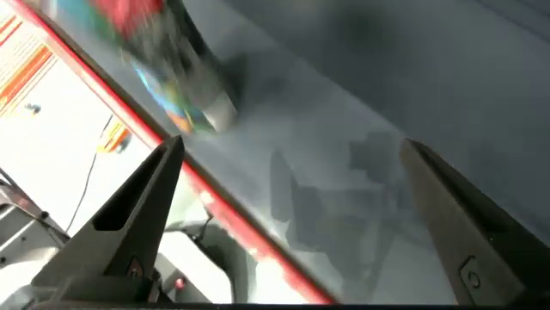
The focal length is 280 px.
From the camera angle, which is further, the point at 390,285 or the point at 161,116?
the point at 161,116

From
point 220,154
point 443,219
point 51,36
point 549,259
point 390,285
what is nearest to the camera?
point 549,259

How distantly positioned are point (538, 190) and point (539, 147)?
1.51 inches

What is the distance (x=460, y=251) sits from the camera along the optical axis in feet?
0.275

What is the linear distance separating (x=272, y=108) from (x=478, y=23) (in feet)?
0.731

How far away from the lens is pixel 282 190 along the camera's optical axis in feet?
0.821

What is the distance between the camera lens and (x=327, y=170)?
0.826 ft

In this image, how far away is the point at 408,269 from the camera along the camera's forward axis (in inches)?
8.86

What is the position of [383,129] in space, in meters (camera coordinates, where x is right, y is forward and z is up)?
(0.101, 0.258, 0.023)

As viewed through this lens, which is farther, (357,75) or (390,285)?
(357,75)

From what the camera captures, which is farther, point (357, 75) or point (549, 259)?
point (357, 75)

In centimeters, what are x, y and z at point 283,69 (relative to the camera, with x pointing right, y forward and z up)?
(0.9, 28.2, 8.5)

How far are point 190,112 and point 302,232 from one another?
0.139 m

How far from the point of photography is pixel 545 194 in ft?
0.762

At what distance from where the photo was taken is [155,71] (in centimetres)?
18.4

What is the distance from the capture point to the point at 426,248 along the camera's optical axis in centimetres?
22.8

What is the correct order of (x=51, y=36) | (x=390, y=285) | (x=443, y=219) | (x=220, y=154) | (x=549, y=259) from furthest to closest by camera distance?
(x=51, y=36), (x=220, y=154), (x=390, y=285), (x=443, y=219), (x=549, y=259)

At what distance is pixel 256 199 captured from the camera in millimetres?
250

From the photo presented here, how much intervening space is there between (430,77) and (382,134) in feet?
0.248

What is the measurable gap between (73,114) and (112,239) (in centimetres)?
153.3

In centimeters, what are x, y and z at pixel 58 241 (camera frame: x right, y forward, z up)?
(-28.6, 36.9, -11.6)

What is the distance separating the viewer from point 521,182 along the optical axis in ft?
0.774

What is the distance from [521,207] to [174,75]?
29.4 cm
